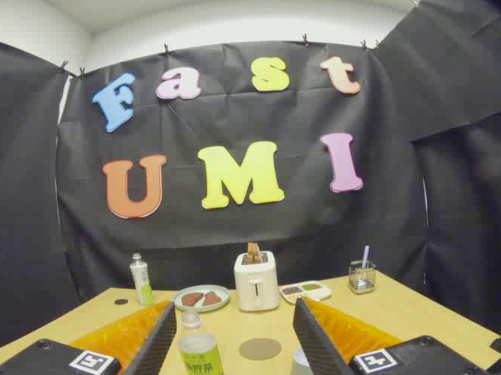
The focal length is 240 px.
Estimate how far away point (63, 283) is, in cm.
80.7
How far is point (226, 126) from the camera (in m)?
1.032
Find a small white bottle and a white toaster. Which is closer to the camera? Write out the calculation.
Small white bottle: at (138, 266), depth: about 71.8 cm
White toaster: at (257, 296), depth: about 64.9 cm
Compare the depths: 64.9 < 71.8
Answer: white toaster
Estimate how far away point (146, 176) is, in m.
0.998
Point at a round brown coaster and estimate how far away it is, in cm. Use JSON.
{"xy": [261, 348], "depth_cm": 44.3}
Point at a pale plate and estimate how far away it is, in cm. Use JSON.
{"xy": [204, 288], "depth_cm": 83.4}
